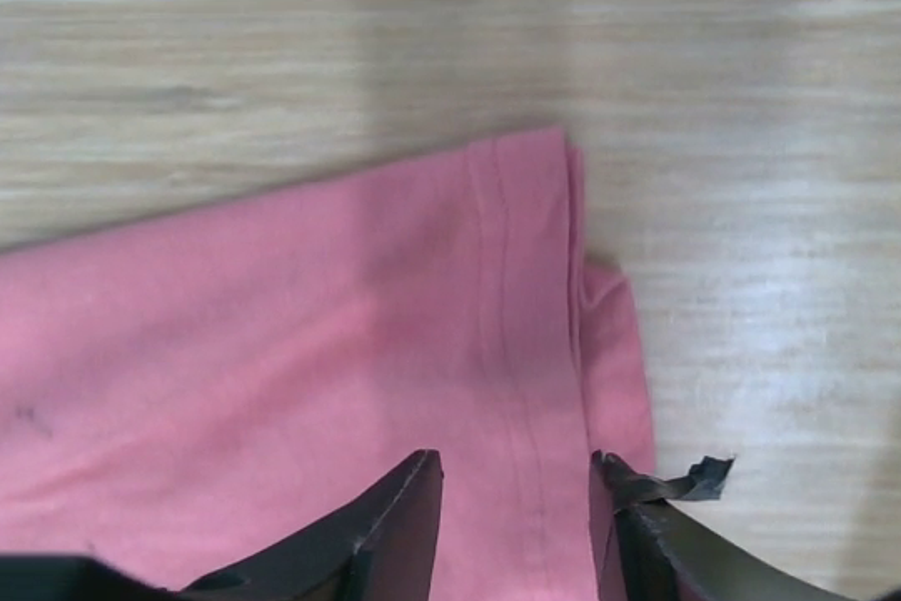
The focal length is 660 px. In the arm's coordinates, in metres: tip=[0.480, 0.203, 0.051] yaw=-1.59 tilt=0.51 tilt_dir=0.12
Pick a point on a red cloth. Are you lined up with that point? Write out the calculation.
Red cloth: pixel (211, 373)
Going straight down, the gripper lands at: (521, 416)
Gap right in the picture ≈ -0.084 m
Gap up in the picture ≈ 0.010 m
Picture right, in the arm's axes = (cos(yaw), sin(yaw)) = (cos(-1.59), sin(-1.59)) = (-0.019, -1.000)
Picture up, in the arm's axes = (-sin(yaw), cos(yaw)) = (1.000, -0.019)
Move = gap right × picture right + gap up × picture up = -0.084 × (-0.019, -1.000) + 0.010 × (1.000, -0.019) = (0.012, 0.084) m
Goal = tip + move = (0.480, 0.203) + (0.012, 0.084) = (0.492, 0.287) m
Distance to move = √(0.012² + 0.084²) = 0.085 m
Lined up (within 0.02 m)? 0.085 ≥ 0.02, so no
